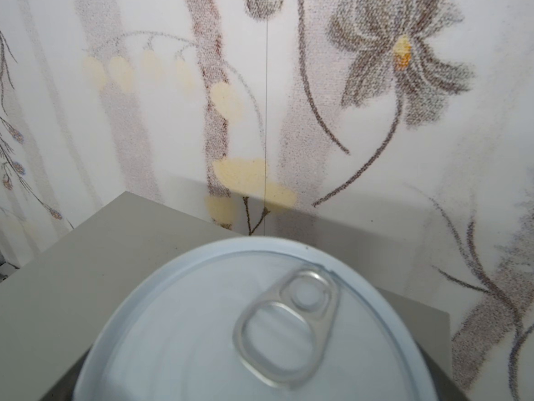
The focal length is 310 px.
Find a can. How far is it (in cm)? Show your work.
Pixel: (256, 346)
Edges: (95, 341), (414, 341)
Size in pixels = 414 - 95 = 319 px
True size ≈ 7.4 cm
Depth = focal length * true size / size in pixels = 310 * 7.4 / 319 = 7.2 cm
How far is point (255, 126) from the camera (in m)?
0.28
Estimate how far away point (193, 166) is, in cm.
32.8
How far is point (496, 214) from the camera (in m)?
0.23
